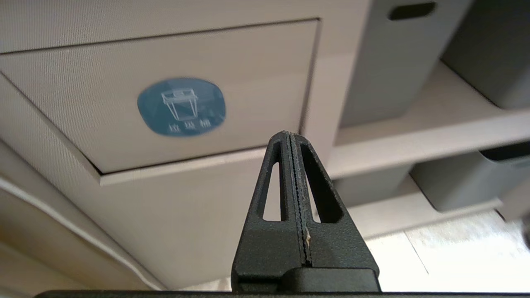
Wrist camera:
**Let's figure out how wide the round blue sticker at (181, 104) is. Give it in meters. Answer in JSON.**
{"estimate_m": 0.101}

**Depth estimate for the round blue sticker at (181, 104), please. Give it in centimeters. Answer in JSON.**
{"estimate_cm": 31.9}

